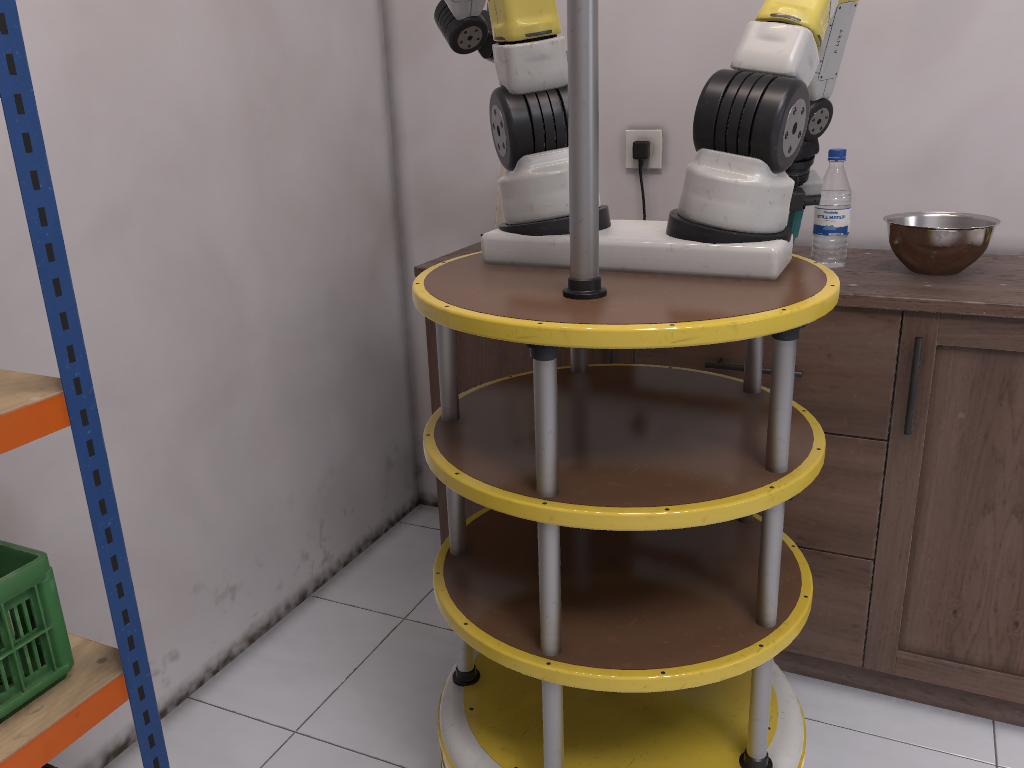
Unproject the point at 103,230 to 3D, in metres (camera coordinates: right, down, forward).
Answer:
(-0.686, -0.258, 1.481)

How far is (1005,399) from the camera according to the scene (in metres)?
1.44

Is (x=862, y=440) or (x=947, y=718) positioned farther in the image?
(x=947, y=718)

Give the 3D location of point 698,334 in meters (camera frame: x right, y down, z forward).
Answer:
(0.205, -0.054, 0.968)

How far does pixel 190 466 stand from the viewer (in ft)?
5.65

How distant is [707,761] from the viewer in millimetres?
1296

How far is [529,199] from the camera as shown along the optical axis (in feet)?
4.15

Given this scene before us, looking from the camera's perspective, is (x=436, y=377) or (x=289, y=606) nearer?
(x=436, y=377)

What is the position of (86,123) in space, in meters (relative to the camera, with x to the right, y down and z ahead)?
(-0.689, -0.422, 1.429)

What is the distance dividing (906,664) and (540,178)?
44.94 inches

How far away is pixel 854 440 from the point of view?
5.108ft

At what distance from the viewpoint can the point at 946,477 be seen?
151.8 centimetres

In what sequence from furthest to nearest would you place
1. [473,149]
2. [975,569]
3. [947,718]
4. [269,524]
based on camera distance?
1. [473,149]
2. [269,524]
3. [947,718]
4. [975,569]

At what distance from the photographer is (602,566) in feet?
4.47

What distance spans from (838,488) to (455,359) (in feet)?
2.52

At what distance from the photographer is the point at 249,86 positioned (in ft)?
5.75

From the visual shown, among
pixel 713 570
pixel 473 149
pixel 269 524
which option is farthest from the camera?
pixel 473 149

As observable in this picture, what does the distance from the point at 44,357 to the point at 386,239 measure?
1.00 m

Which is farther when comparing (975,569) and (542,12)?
(975,569)

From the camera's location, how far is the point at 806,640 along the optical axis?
171.8 cm

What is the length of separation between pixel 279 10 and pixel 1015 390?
1.55m

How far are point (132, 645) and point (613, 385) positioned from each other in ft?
2.64

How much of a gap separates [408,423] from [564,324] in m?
1.52
